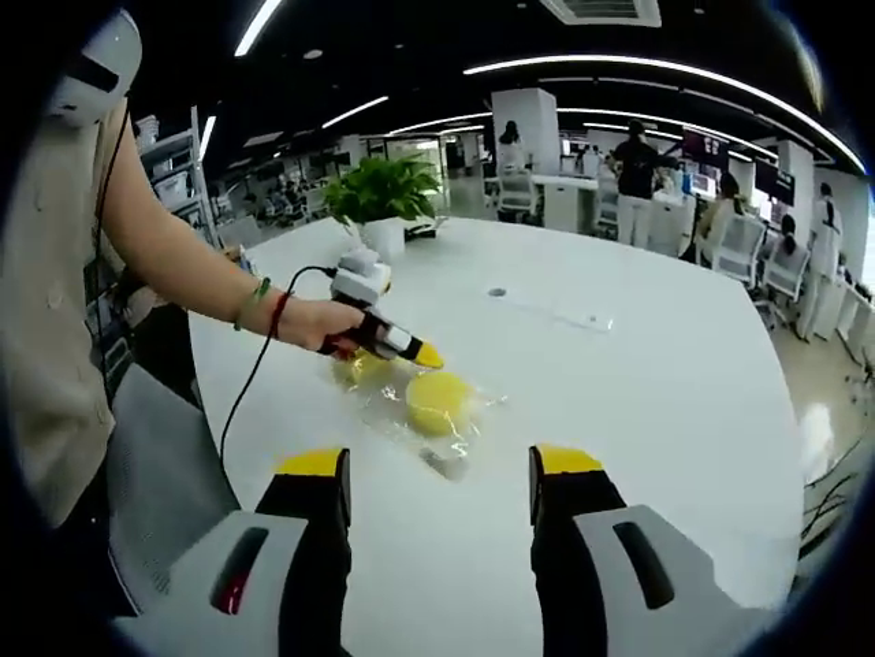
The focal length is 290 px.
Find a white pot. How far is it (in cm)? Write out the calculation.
Pixel: (380, 236)
Edge pixels: (362, 240), (404, 240)
Span in the image = 404 - 362 = 42 px
Real span ≈ 13.1 cm
Distance = focal length * real span / span in the image = 290 * 13.1 / 42 = 90.5 cm
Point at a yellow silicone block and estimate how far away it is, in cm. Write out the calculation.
Pixel: (439, 396)
Edge pixels: (439, 372), (439, 434)
Span in the image = 434 - 372 = 62 px
Real span ≈ 7.7 cm
Distance = focal length * real span / span in the image = 290 * 7.7 / 62 = 36.0 cm
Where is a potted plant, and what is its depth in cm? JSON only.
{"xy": [380, 195], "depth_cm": 76.0}
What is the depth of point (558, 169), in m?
4.792
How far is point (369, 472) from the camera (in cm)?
28.8
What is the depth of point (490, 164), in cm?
502.8
